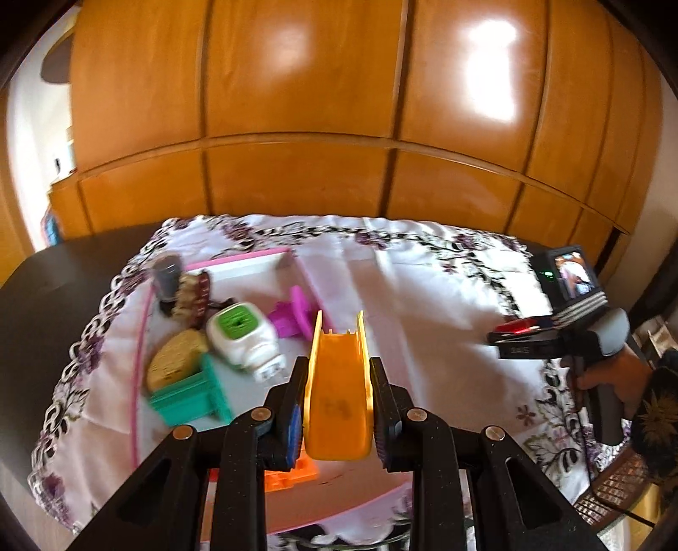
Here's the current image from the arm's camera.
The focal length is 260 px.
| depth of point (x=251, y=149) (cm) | 43.1 |
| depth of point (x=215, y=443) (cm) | 6.5 |
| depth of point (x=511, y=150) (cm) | 46.3 |
